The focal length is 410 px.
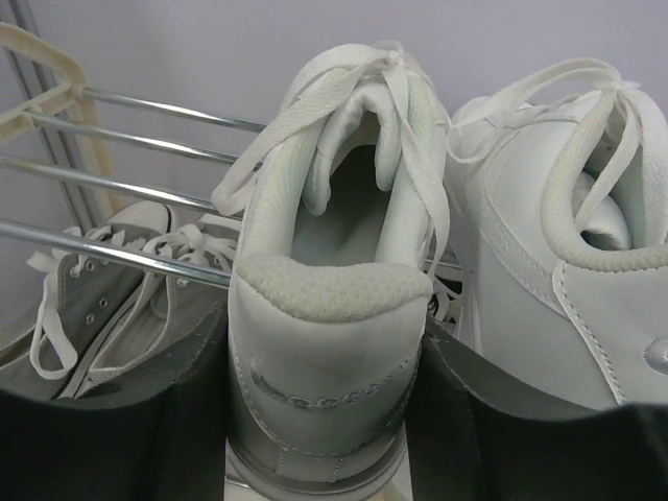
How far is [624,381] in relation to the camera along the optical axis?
9.9 cm

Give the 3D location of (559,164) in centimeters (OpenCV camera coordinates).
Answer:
(8.0, -3.2, 14.4)

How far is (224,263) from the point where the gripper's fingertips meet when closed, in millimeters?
228

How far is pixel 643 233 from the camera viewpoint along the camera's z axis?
0.153 m

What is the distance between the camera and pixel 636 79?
291 mm

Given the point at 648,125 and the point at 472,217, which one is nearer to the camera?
the point at 648,125

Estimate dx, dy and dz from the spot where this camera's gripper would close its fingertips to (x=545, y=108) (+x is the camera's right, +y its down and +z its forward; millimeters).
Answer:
(95, -83, 27)

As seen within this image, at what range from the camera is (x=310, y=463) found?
10.7cm

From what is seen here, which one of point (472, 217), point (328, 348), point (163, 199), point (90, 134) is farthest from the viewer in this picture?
point (90, 134)

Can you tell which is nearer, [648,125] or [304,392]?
[304,392]

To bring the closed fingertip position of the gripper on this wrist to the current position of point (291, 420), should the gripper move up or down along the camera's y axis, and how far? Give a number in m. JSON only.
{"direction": "down", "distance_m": 0.019}

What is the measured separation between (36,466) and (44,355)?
0.302 metres

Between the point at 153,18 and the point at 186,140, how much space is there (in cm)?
12.8

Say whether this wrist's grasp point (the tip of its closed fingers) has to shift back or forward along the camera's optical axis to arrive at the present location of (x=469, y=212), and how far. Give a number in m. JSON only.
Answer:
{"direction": "forward", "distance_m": 0.040}

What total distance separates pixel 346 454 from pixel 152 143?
290mm

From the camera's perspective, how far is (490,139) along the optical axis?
7.55 inches

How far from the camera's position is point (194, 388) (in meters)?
0.072

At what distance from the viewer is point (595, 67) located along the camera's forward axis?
0.536 ft

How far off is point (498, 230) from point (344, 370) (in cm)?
9.4

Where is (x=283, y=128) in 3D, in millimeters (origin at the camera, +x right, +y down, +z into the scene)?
(-15, -37, 120)

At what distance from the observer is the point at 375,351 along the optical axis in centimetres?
9.0

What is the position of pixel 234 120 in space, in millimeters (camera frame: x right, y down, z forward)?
(-87, -116, 355)

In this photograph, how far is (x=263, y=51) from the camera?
0.385 metres

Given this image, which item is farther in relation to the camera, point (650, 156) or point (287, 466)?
point (650, 156)

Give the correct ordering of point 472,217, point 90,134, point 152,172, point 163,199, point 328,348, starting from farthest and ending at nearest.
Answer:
point 152,172
point 90,134
point 163,199
point 472,217
point 328,348

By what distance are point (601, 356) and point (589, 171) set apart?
3.22 inches

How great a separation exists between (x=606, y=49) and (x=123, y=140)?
37.0 centimetres
